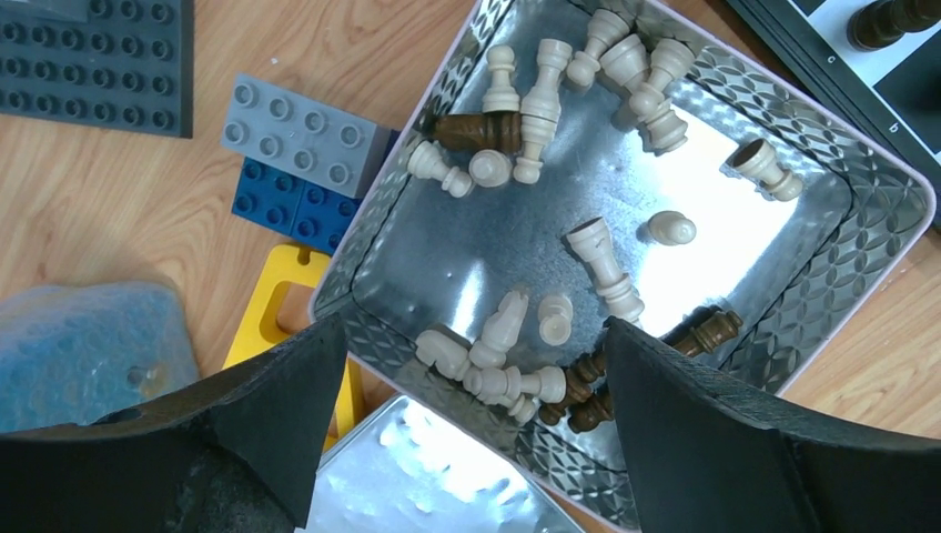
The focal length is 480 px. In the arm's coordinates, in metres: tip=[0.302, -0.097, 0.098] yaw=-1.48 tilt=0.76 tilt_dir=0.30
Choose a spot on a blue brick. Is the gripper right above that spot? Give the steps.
Blue brick: pixel (269, 191)
Where the gripper would land: (508, 282)
Offset right in the image ≈ -0.110 m
Offset up in the image ≈ 0.042 m
Image right, in the arm's axes = (cos(yaw), sin(yaw)) = (cos(-1.48), sin(-1.48)) = (0.091, -0.996)
Image up, in the arm's axes = (-sin(yaw), cos(yaw)) = (0.996, 0.091)
Move = offset right * image right + offset up * image up = -0.110 * (0.091, -0.996) + 0.042 * (0.996, 0.091) = (0.032, 0.113) m
Target = tip + move = (0.302, -0.097) + (0.032, 0.113) = (0.334, 0.016) m
Length of the move = sqrt(0.032^2 + 0.113^2) = 0.117 m
Lined up (within 0.02 m)? 0.117 >= 0.02, so no
